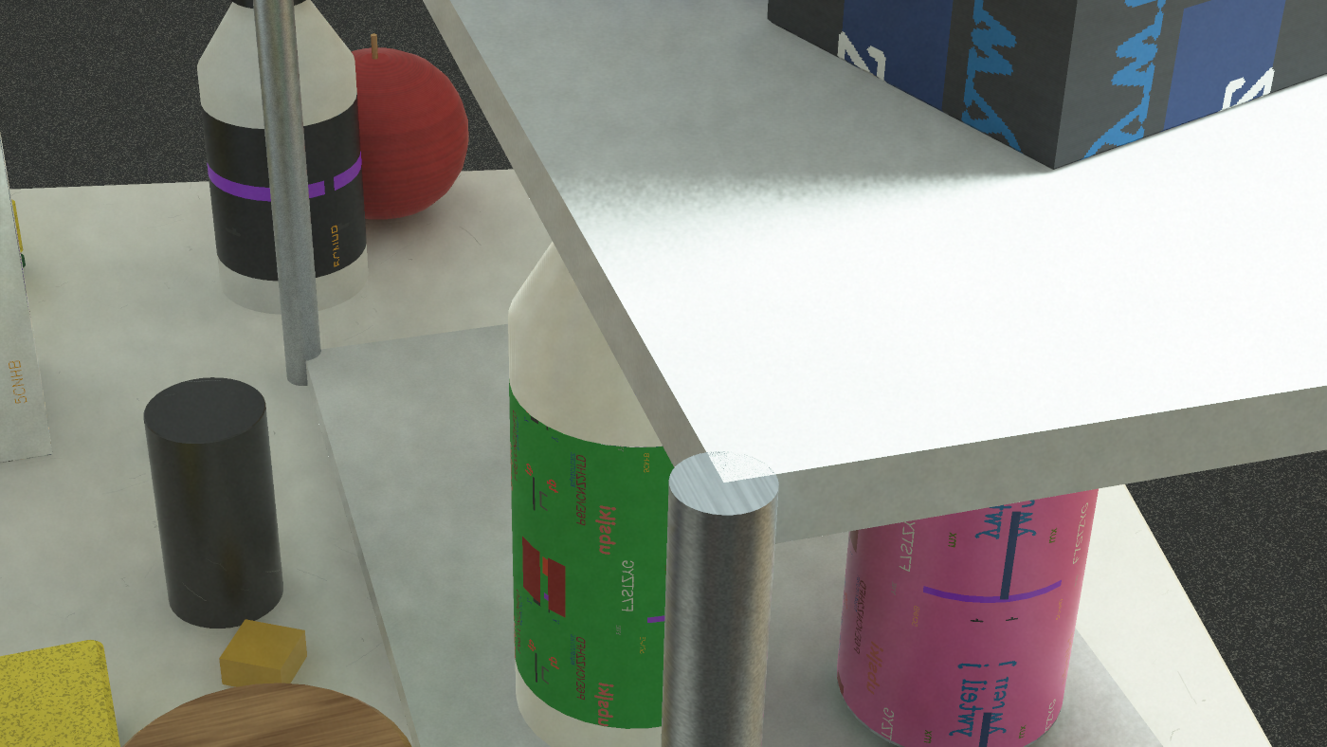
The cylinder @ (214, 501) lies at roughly 0.606 m from the camera.
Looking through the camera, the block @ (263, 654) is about 0.606 m away.
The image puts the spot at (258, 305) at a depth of 0.793 m.
